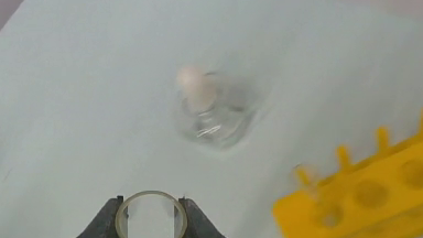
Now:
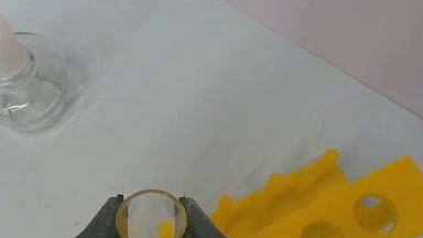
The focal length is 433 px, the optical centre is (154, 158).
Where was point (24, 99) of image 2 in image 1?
[217, 123]
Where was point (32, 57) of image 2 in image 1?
[219, 91]
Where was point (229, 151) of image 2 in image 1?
[395, 132]
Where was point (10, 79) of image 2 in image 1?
[206, 110]
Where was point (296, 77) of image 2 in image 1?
out of view
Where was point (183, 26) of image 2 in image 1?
[330, 37]
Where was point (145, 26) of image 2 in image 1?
[297, 45]
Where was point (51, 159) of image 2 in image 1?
[242, 165]
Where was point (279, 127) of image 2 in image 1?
out of view
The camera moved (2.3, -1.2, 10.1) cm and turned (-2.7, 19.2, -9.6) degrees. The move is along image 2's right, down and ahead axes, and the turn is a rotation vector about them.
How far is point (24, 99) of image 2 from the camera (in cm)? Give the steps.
Same point in image 1: (217, 123)
Lens distortion: small
Corrected for the turn = (217, 123) rotated by (2.7, -19.2, 9.6) degrees = (78, 101)
Shift in x = 78 − 24 = 54 px
Pixels from centre = 78 − 154 = -76 px
Depth = (focal length × move right − pixels from centre × move ahead) / shift = (433 × 2.3 − (-76) × 10.1) / 54 = (995.9 − (-767.6)) / 54 = 1763.5 / 54 = 32.7 cm
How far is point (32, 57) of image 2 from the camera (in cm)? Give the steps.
Same point in image 1: (219, 91)
Lens distortion: small
Corrected for the turn = (219, 91) rotated by (2.7, -19.2, 9.6) degrees = (85, 69)
Shift in x = 85 − 32 = 53 px
Pixels from centre = 85 − 154 = -69 px
Depth = (focal length × move right − pixels from centre × move ahead) / shift = (433 × 2.3 − (-69) × 10.1) / 53 = (995.9 − (-696.9)) / 53 = 1692.8 / 53 = 31.9 cm
